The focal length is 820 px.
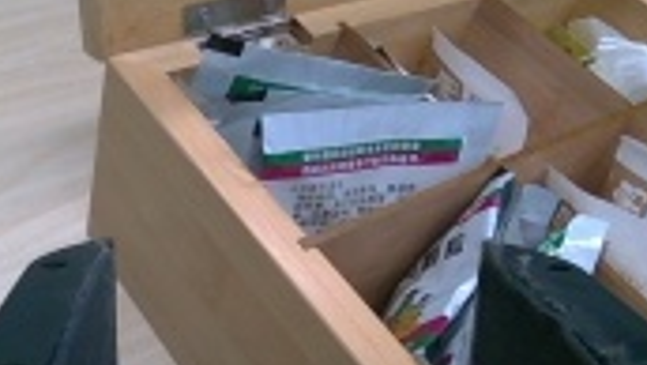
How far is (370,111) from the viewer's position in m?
0.216

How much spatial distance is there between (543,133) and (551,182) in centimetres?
4.2

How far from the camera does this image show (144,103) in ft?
0.711

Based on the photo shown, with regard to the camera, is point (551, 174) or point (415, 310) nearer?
point (415, 310)

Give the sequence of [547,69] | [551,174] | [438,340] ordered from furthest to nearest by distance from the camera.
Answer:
[547,69], [551,174], [438,340]

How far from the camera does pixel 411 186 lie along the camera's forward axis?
0.229 meters

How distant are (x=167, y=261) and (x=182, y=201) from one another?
0.082 ft

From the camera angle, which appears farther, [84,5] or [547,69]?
[547,69]

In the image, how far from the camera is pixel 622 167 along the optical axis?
0.274 m

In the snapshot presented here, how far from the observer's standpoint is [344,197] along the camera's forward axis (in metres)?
0.220

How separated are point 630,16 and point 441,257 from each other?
173mm

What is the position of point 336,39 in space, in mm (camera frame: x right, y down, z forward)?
(3, -45, 270)

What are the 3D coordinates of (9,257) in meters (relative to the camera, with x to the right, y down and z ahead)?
(-0.103, 0.024, 0.257)

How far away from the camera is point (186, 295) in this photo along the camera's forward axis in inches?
9.02

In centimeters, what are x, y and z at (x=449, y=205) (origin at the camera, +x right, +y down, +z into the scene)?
(3.4, 0.7, 23.1)

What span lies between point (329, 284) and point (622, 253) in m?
0.100

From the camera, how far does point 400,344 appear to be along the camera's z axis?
191 millimetres

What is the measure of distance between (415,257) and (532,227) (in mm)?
32

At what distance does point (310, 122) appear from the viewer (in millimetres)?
208

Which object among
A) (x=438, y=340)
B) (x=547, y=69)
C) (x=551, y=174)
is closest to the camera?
(x=438, y=340)

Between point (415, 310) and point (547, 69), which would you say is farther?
point (547, 69)

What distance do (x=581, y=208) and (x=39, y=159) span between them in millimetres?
185

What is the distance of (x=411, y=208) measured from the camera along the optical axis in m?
0.220
